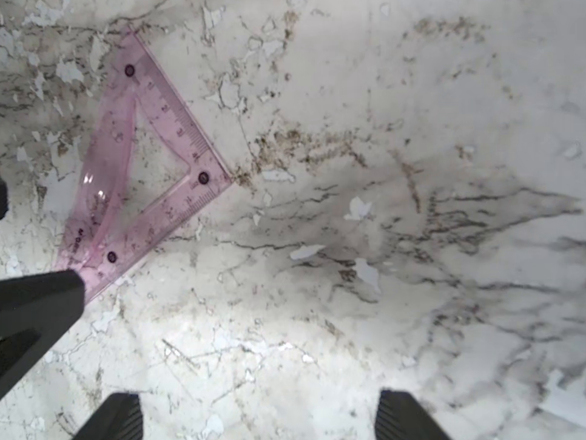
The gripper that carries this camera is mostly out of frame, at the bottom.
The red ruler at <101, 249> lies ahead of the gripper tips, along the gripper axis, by 7.2 cm.
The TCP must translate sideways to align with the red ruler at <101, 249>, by 5.9 cm to the left.
